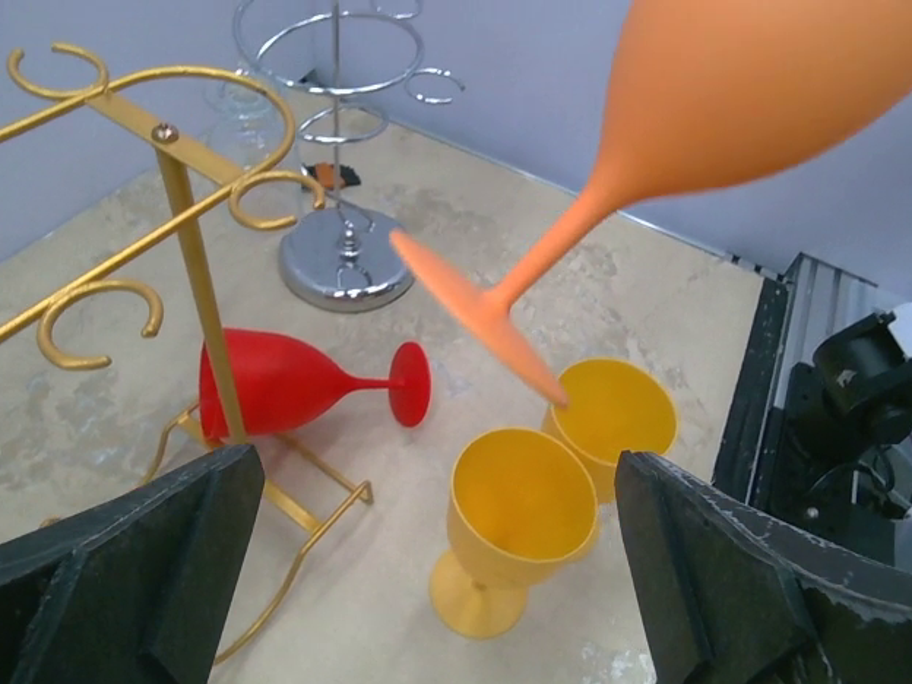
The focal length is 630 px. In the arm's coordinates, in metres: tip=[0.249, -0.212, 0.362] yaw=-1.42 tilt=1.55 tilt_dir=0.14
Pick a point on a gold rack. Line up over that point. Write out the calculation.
Gold rack: pixel (186, 154)
Where the gripper would land: below the image
Gap right in the image ≈ -0.098 m
Gap up in the image ≈ 0.137 m
Image right, in the arm's axes = (cos(yaw), sin(yaw)) = (cos(-1.42), sin(-1.42)) = (0.150, -0.989)
Image up, in the arm's axes = (-sin(yaw), cos(yaw)) = (0.989, 0.150)
Move = gap right × image right + gap up × image up = -0.098 × (0.150, -0.989) + 0.137 × (0.989, 0.150) = (0.121, 0.117) m
New position = tip + move = (0.249, -0.212) + (0.121, 0.117) = (0.370, -0.095) m
Distance to move = √(0.121² + 0.117²) = 0.168 m
Lined up before moving (within 0.02 m)? 0.168 ≥ 0.02, so no
